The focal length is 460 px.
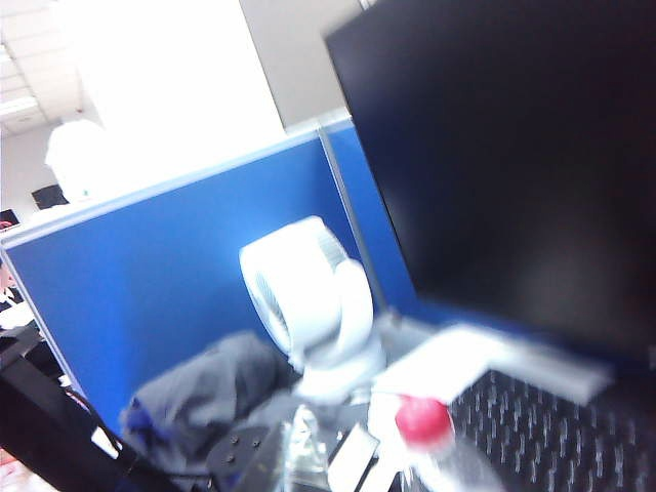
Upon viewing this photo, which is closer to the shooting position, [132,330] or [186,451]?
[186,451]

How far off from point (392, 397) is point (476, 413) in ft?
0.493

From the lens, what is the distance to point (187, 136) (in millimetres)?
1715

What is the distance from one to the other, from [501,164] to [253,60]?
1.051 m

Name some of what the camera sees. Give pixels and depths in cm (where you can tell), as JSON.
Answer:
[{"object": "keyboard", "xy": [543, 429], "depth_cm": 47.8}, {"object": "cap", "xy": [422, 419]}]

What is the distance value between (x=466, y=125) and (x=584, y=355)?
1.238 ft

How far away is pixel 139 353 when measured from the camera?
2.648 feet

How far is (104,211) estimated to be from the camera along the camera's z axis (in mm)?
766

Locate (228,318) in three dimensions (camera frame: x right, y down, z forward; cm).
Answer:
(-20.0, 14.0, 88.2)

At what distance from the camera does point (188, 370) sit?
2.223 ft

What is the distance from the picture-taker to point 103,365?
0.777 meters

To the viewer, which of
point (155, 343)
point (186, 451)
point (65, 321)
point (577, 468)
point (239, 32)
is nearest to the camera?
point (577, 468)

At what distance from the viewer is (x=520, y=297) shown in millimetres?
462

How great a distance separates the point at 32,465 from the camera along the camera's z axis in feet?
1.132

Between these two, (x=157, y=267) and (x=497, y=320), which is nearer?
(x=497, y=320)

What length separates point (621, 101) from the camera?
0.294 m

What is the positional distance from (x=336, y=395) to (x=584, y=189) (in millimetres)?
509

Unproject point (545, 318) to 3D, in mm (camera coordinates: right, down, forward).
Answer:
(202, 70, 447)
